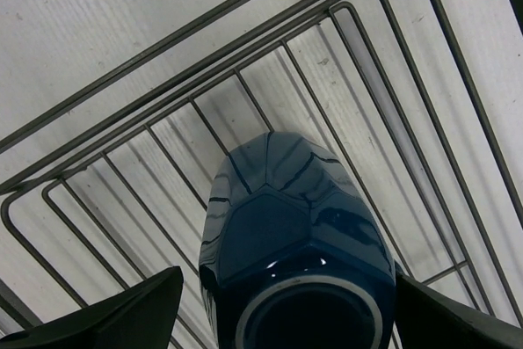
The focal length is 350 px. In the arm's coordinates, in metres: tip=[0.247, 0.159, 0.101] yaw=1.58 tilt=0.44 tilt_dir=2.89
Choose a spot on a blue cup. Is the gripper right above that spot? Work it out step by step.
Blue cup: pixel (298, 268)
Where the gripper would land: (268, 209)
Error right in the image ≈ 0.001 m
Error up in the image ≈ 0.018 m (measured parallel to the ground, though from here the point appears below the landing spot)
Image right, in the arm's axes = (cos(yaw), sin(yaw)) = (cos(1.58), sin(1.58)) = (-0.009, 1.000)
Image up, in the arm's axes = (-sin(yaw), cos(yaw)) = (-1.000, -0.009)
Move = error right · image right + error up · image up = 0.001 · (-0.009, 1.000) + 0.018 · (-1.000, -0.009) = (-0.018, 0.001) m
New position = tip + move = (0.247, 0.159) + (-0.018, 0.001) = (0.229, 0.160) m
Distance to move = √((-0.018)² + 0.001²) = 0.018 m
Lined up (within 0.02 m)? 0.018 < 0.02, so yes
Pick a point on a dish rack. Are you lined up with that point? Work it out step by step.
Dish rack: pixel (175, 118)
Where the gripper would land: (268, 209)
Error right in the image ≈ -0.050 m
Error up in the image ≈ 0.013 m
Image right, in the arm's axes = (cos(yaw), sin(yaw)) = (cos(1.58), sin(1.58)) = (-0.009, 1.000)
Image up, in the arm's axes = (-sin(yaw), cos(yaw)) = (-1.000, -0.009)
Move = error right · image right + error up · image up = -0.050 · (-0.009, 1.000) + 0.013 · (-1.000, -0.009) = (-0.013, -0.050) m
New position = tip + move = (0.247, 0.159) + (-0.013, -0.050) = (0.234, 0.109) m
Distance to move = √((-0.013)² + (-0.050)²) = 0.052 m
Lined up (within 0.02 m)? 0.052 ≥ 0.02, so no
